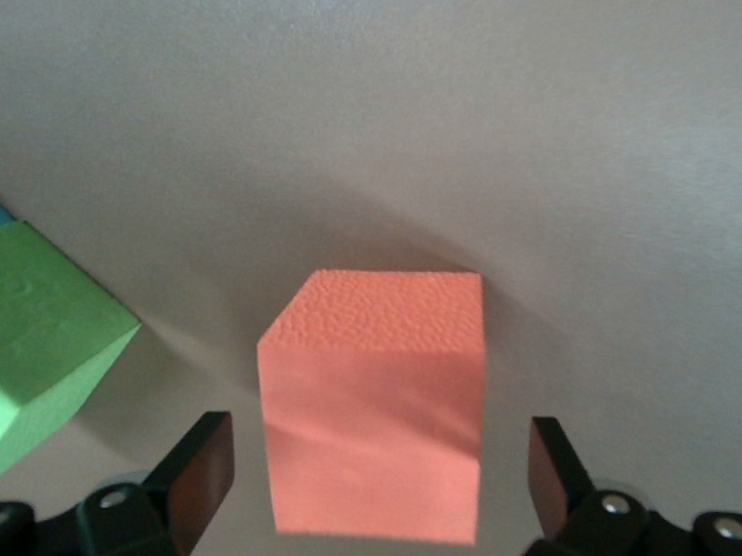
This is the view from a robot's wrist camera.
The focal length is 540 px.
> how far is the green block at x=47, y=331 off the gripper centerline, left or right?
About 11.3 centimetres left.
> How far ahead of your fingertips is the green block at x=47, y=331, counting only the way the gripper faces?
That'd be 1.5 centimetres.
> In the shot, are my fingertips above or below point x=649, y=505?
In the shot, the fingertips are above point x=649, y=505.
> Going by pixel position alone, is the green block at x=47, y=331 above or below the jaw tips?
In the image, the green block at x=47, y=331 is above the jaw tips.
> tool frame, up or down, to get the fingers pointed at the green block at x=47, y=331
It's up.
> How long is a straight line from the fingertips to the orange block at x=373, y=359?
It's 4.3 centimetres.
